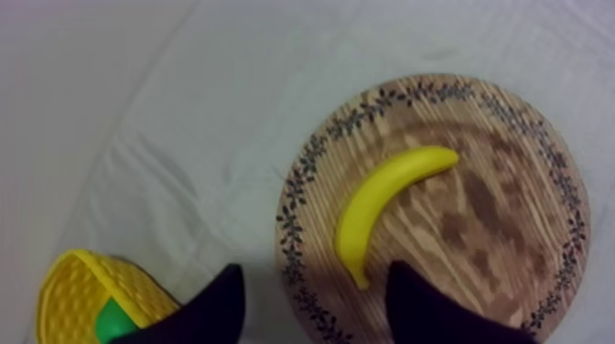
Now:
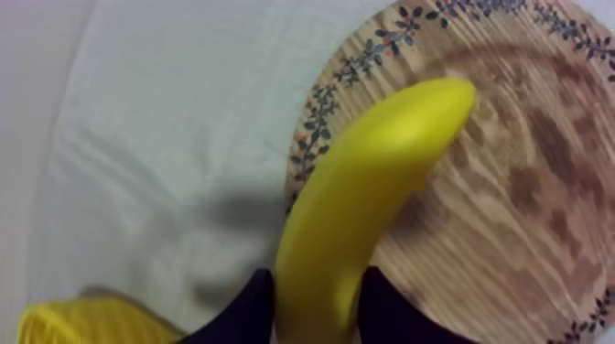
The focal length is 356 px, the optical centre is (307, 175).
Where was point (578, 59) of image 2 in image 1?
[511, 136]
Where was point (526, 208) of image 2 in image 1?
[454, 244]
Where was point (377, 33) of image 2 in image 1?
[361, 105]
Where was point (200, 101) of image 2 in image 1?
[234, 132]
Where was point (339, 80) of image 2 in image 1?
[329, 133]
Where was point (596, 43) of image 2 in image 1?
[529, 125]
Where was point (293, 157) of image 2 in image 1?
[289, 181]
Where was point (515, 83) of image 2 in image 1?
[457, 151]
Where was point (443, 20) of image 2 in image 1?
[409, 101]
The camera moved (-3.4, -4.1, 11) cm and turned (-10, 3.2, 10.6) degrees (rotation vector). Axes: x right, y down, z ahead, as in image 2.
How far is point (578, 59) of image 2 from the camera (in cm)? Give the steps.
Match in image 1: (511, 136)
Lens distortion: too large to triangulate
Estimated depth ≈ 20.4 cm
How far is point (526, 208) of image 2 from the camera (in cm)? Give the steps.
Match in image 1: (454, 244)
Lens distortion: too large to triangulate
Estimated depth ≈ 23.3 cm
